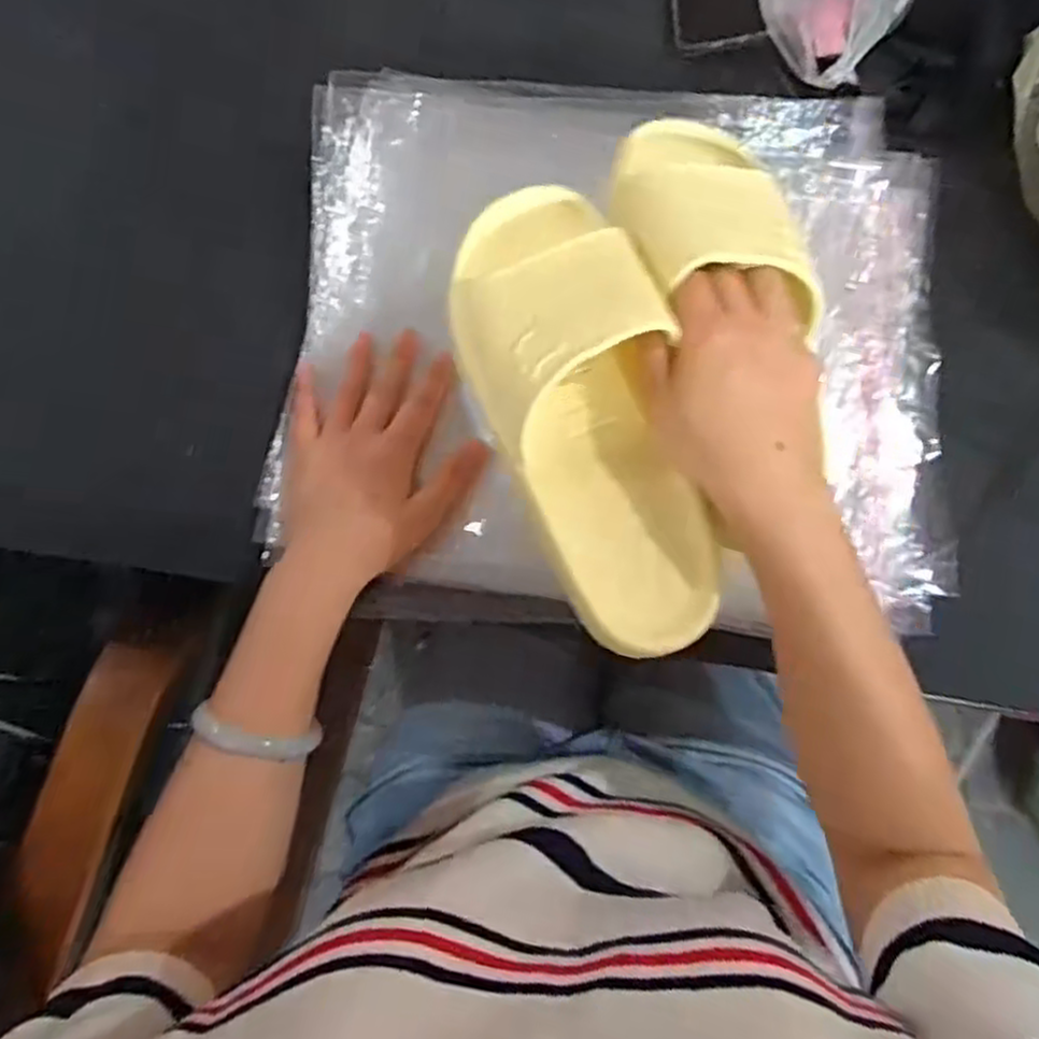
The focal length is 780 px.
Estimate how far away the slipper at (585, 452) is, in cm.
38.4
